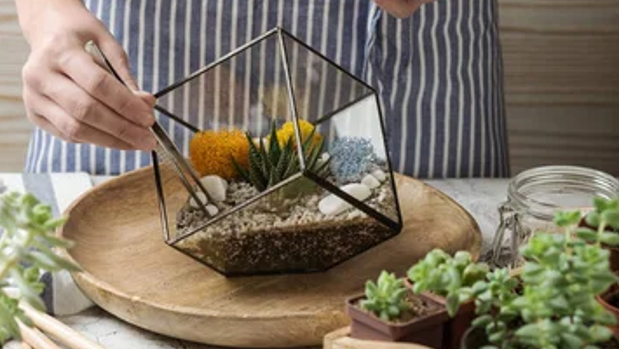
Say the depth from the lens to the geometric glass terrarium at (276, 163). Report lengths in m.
1.71 meters, roughly.
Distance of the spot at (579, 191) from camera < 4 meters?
yes
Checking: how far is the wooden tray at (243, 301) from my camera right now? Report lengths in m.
1.67 meters or so.
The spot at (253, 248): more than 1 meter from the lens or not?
yes
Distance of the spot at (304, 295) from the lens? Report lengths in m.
Roughly 1.69 meters from the viewpoint.
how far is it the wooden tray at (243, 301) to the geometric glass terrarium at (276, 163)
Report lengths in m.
About 0.12 meters, straight-line.
